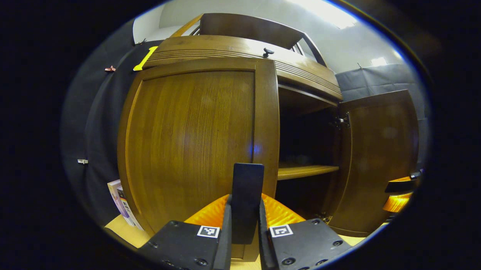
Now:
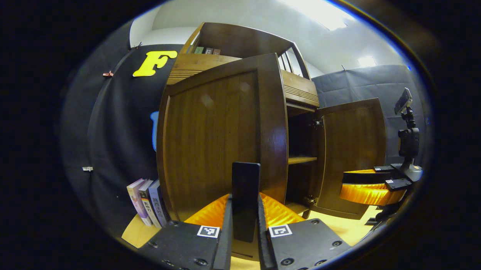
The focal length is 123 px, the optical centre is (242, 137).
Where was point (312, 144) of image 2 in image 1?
[333, 149]
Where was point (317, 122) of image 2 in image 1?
[341, 120]
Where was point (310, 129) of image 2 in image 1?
[331, 129]
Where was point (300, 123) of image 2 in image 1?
[318, 122]
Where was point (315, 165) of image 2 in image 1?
[336, 176]
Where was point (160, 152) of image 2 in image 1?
[122, 147]
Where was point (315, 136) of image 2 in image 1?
[338, 138]
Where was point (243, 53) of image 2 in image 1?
hidden
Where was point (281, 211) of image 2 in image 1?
on the gripper
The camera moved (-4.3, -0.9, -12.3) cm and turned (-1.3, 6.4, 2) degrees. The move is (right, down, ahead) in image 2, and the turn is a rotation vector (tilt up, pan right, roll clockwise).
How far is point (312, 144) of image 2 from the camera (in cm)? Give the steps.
In image 1: (333, 149)
Lens distortion: too large to triangulate
Depth ≈ 47.8 cm
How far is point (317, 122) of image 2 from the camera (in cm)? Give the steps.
In image 1: (341, 120)
Lens distortion: too large to triangulate
Depth ≈ 44.0 cm
